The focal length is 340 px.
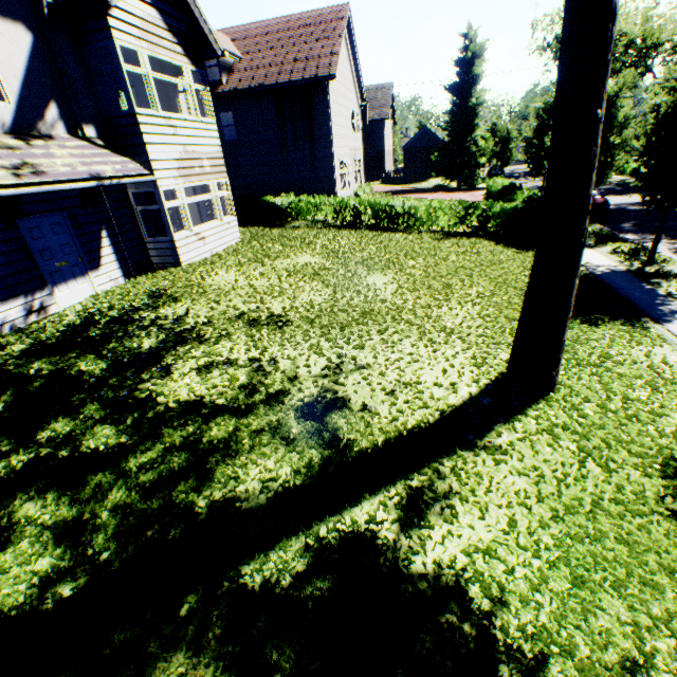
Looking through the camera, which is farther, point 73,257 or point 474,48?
point 474,48

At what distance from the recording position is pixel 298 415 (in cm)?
506

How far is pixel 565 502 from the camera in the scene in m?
4.04

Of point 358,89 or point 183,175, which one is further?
point 358,89

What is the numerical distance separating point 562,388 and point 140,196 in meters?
12.7

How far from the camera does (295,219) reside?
62.4 ft

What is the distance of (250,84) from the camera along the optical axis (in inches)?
779

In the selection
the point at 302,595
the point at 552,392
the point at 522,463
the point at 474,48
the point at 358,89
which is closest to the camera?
the point at 302,595

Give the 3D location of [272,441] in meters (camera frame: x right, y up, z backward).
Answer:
(-0.90, -1.40, -4.61)

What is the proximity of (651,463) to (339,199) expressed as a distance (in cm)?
1667

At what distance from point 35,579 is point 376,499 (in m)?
3.36

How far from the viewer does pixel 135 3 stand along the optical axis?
30.5 feet

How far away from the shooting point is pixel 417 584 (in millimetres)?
3207

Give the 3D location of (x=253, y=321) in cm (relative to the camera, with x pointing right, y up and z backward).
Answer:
(-200, 41, -793)

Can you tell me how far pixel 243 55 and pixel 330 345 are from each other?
23535 mm

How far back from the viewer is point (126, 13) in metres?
9.02

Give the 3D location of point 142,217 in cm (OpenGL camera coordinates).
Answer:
(-640, 395, -1104)

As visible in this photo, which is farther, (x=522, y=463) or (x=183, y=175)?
(x=183, y=175)

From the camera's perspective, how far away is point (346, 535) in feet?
11.7

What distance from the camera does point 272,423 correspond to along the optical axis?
492 cm

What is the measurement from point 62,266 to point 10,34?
503 centimetres

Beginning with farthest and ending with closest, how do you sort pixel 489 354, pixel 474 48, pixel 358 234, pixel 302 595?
1. pixel 474 48
2. pixel 358 234
3. pixel 489 354
4. pixel 302 595

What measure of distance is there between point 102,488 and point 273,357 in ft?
10.9
